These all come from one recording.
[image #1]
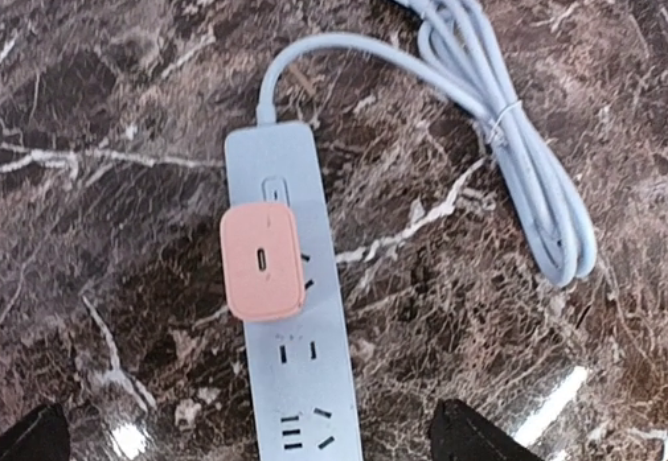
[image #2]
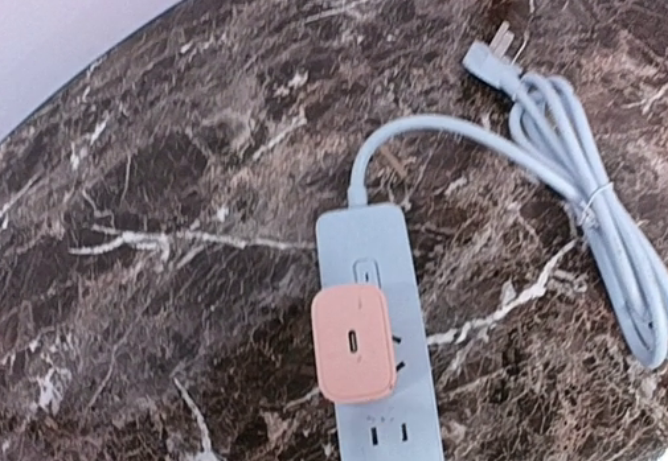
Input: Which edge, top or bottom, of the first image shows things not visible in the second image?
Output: Bottom.
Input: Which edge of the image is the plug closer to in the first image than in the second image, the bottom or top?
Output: Top.
